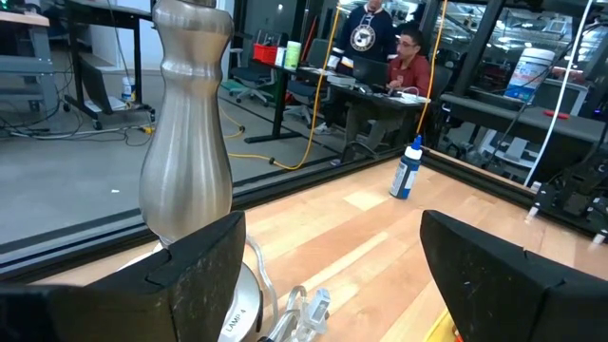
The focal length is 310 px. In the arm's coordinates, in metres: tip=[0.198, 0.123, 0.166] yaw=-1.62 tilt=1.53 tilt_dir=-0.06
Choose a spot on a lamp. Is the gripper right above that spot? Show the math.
Lamp: at (185, 123)
Spot straight below the gripper: below the image
Gap right in the image ≈ -0.077 m
Gap up in the image ≈ 0.064 m
Image right, in the arm's axes = (cos(yaw), sin(yaw)) = (cos(-1.62), sin(-1.62)) = (-0.049, -0.999)
Image up, in the arm's axes = (-sin(yaw), cos(yaw)) = (0.999, -0.049)
Move = gap right * image right + gap up * image up = -0.077 * (-0.049, -0.999) + 0.064 * (0.999, -0.049) = (0.068, 0.074) m
Goal = tip + move = (0.198, 0.123) + (0.068, 0.074) = (0.266, 0.197) m
Length of the move = sqrt(0.068^2 + 0.074^2) = 0.100 m
Lined up (within 0.02 m)? 0.100 >= 0.02, so no
